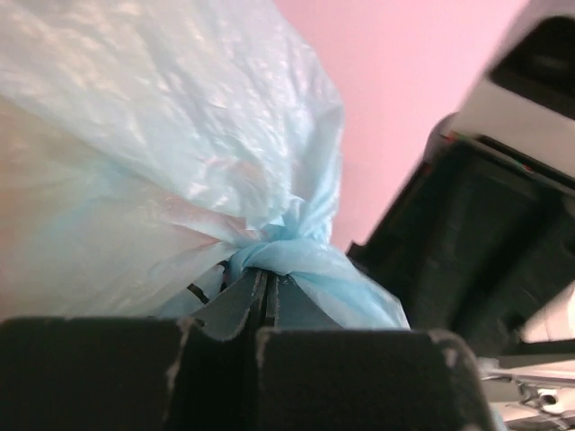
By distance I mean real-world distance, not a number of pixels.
The direct distance between the point at (x=563, y=240) and the point at (x=486, y=115) works out to 5 cm.
The photo places the point at (x=507, y=172) at a depth of 11 cm.
Between the point at (x=564, y=155) and the point at (x=364, y=346), the more distant from the lens is the point at (x=564, y=155).
The direct distance between the point at (x=564, y=155) and the point at (x=466, y=165) works out to 3 cm.
